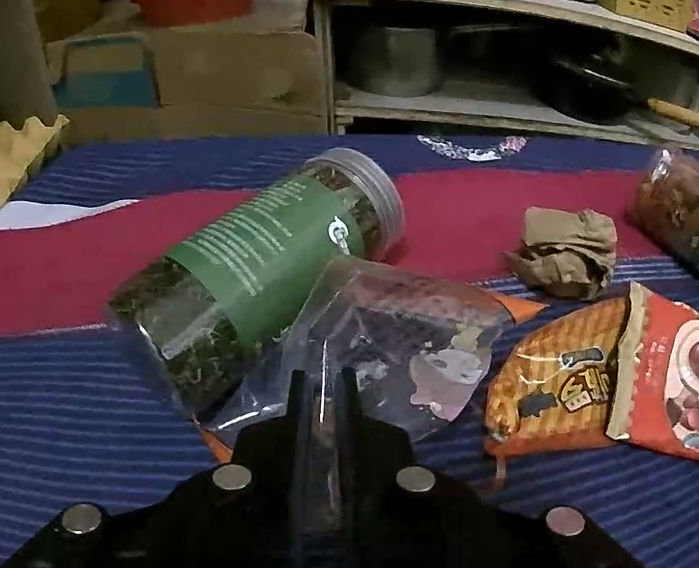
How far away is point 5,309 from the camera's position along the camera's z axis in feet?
0.678

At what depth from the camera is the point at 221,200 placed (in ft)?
0.851

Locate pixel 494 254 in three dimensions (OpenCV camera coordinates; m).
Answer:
(0.077, -0.015, 0.247)

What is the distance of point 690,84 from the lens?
2.126 feet

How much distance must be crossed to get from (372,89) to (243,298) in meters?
0.661

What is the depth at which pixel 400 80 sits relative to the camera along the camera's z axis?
28.52 inches

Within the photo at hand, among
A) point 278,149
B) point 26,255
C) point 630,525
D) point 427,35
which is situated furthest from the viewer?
point 427,35

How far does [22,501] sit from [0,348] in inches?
3.38

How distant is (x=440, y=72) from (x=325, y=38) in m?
0.241

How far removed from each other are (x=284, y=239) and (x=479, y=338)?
0.262 feet

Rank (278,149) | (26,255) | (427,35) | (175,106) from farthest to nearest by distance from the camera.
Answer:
(427,35), (175,106), (278,149), (26,255)

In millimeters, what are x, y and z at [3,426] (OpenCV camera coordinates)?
(-148, 63, 163)

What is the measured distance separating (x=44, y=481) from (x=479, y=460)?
0.167 meters

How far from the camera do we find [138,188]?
264mm

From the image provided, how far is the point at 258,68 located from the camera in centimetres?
50.1

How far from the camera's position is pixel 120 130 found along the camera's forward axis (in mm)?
539

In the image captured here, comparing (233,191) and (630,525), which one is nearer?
(630,525)

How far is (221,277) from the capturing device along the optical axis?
0.164m

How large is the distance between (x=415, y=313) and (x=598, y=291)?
0.115 m

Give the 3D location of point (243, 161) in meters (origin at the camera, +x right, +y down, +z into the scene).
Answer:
(-0.065, -0.076, 0.287)

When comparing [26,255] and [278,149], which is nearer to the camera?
[26,255]

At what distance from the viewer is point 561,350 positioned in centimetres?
19.2

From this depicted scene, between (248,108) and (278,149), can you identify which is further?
(248,108)
